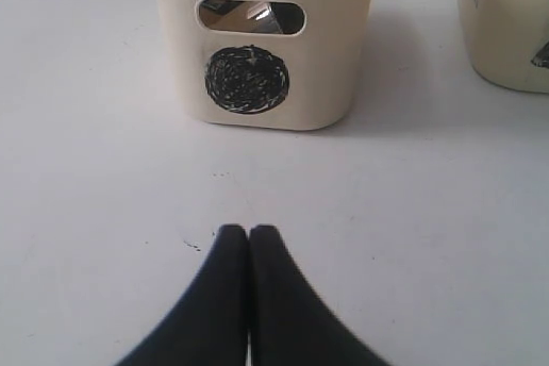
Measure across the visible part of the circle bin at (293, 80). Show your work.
Actual size ≈ 15.4 cm
Edges: (160, 10), (367, 10)
Size in the image = 367 - 160 = 207 px
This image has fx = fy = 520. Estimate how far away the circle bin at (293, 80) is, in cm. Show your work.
Depth = focal length · actual size / size in the image = 520 · 15.4 / 207 = 38.7 cm
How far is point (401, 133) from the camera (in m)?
0.436
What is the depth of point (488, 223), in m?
0.350
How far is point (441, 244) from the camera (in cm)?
33.5
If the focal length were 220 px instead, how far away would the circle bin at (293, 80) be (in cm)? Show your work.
Depth = focal length · actual size / size in the image = 220 · 15.4 / 207 = 16.4 cm
